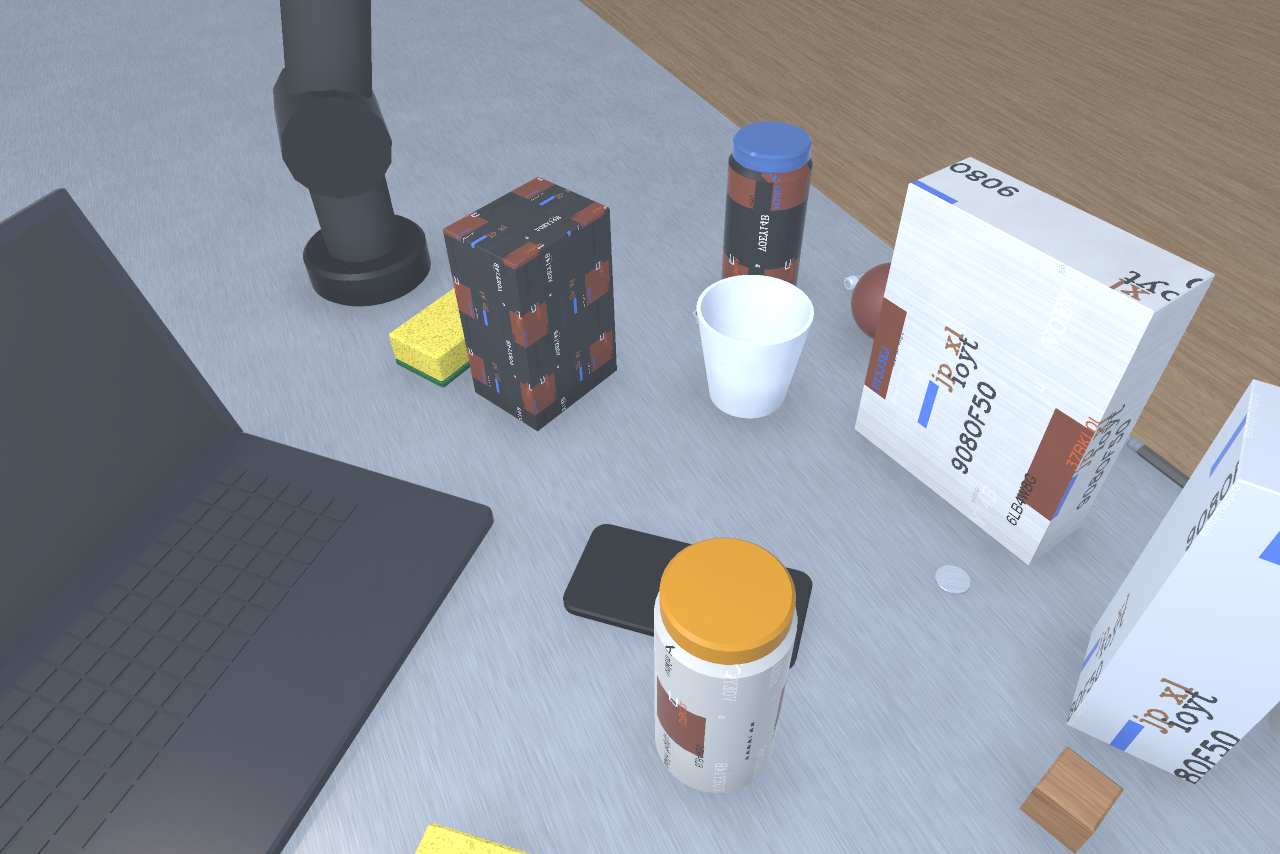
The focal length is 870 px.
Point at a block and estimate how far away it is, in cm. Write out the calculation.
Position in the image: (1071, 799)
Edges: (1048, 831), (1095, 768)
Span in the image = √((1095 - 1048)² + (831 - 768)²) = 79 px
Physical span ≈ 4.1 cm
Distance = focal length · physical span / span in the image = 870 · 4.1 / 79 = 45.2 cm
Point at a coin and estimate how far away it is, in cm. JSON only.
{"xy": [952, 579], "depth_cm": 56.6}
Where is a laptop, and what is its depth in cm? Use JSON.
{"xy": [179, 578], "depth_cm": 56.4}
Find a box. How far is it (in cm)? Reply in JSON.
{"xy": [1197, 611], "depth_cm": 39.9}
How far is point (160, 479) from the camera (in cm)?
60.3
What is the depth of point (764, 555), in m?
0.403
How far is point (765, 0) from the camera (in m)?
3.117
